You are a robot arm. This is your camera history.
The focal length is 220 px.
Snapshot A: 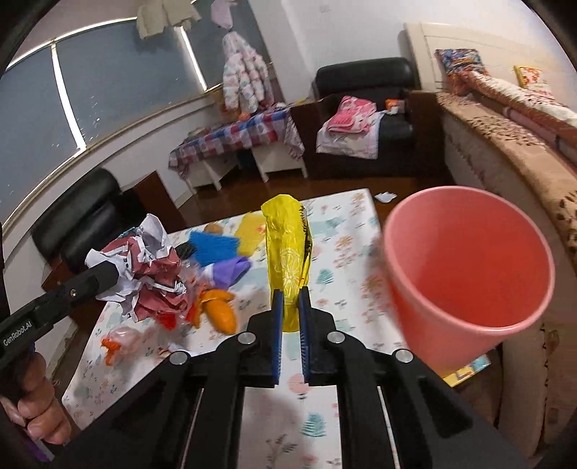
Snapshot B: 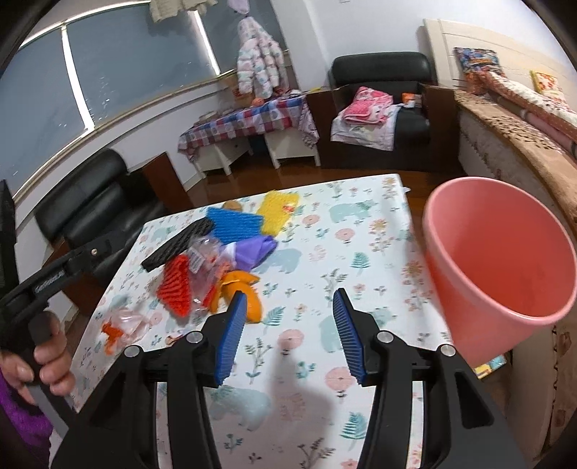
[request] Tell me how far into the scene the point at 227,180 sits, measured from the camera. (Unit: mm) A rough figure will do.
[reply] around 1889mm
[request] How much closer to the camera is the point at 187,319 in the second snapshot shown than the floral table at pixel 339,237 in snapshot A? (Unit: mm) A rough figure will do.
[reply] 66mm
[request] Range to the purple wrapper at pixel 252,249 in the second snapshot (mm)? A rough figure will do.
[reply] around 246mm
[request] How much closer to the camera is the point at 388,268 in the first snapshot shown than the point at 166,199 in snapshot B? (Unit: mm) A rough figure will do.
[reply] 861mm
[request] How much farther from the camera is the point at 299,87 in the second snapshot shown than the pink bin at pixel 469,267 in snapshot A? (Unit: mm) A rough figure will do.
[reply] 1390mm
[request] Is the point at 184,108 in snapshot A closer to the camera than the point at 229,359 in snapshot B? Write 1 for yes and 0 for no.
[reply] 0
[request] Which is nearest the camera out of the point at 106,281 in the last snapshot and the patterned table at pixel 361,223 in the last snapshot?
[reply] the patterned table at pixel 361,223 in the last snapshot
